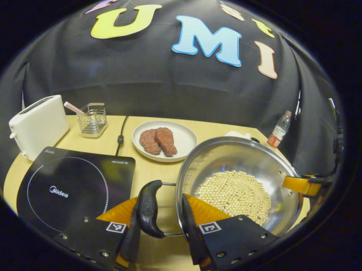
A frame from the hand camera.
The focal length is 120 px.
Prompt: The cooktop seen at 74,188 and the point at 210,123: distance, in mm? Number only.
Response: 615

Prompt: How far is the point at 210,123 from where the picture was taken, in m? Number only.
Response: 0.611

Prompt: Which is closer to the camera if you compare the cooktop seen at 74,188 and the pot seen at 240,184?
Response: cooktop

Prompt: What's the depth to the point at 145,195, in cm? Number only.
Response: 10.4

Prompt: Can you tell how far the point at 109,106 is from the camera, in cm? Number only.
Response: 50.2

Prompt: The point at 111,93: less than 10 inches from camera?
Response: No.

